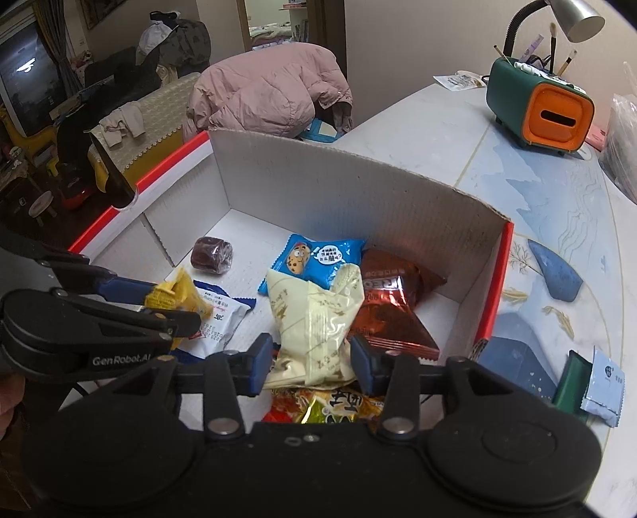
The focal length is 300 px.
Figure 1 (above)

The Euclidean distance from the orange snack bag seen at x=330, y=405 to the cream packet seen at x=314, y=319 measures 4.9 centimetres.
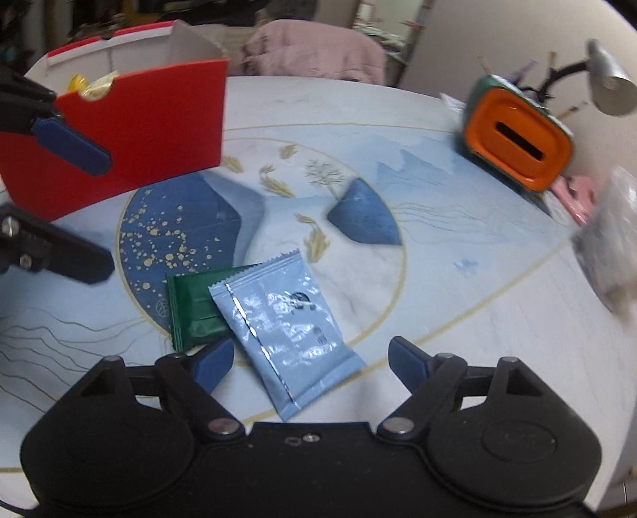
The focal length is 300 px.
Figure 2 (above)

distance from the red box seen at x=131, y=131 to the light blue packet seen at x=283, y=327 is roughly 18.8 centimetres
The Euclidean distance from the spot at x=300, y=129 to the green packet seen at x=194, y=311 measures 26.4 centimetres.
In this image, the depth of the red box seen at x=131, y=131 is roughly 18.1 centimetres.
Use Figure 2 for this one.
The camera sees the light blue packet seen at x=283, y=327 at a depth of 16.0 centimetres.
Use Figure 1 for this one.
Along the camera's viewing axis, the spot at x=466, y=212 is 17.9 centimetres out.
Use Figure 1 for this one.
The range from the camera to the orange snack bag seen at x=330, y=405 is 14.9 centimetres.
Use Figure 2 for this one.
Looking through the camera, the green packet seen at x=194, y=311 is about 16.6 centimetres away.
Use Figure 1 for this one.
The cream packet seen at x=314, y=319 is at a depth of 15.5 centimetres.
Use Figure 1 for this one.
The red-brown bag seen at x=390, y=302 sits 18.6 centimetres from the camera.
